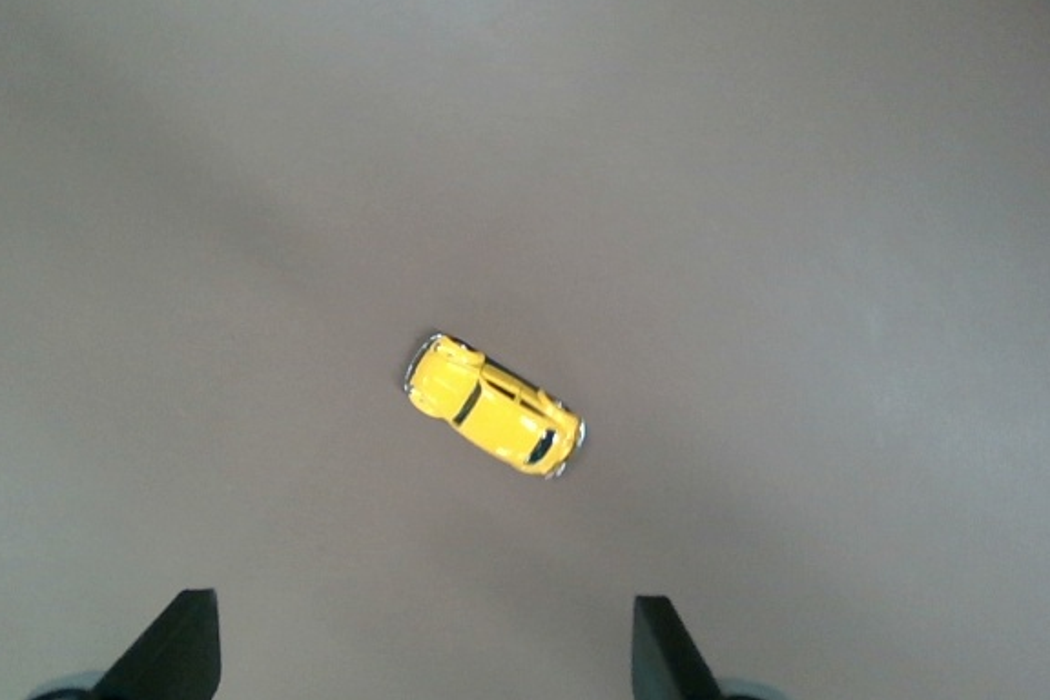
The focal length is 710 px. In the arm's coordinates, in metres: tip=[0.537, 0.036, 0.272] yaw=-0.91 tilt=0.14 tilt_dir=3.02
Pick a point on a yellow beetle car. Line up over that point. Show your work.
Yellow beetle car: pixel (456, 385)
Spot straight below the gripper: (499, 355)
Error right in the picture ≈ -0.023 m
Error up in the picture ≈ -0.011 m
Picture right, in the arm's axes = (cos(yaw), sin(yaw)) = (cos(-0.91), sin(-0.91)) = (0.614, -0.790)
Picture up, in the arm's axes = (-sin(yaw), cos(yaw)) = (0.790, 0.614)
Move = error right × picture right + error up × picture up = -0.023 × (0.614, -0.790) + (-0.011) × (0.790, 0.614) = (-0.023, 0.011) m
Goal = tip + move = (0.537, 0.036) + (-0.023, 0.011) = (0.514, 0.047) m
Distance to move = √((-0.023)² + 0.011²) = 0.025 m
Already lined up (within 0.02 m)? 0.025 ≥ 0.02, so no
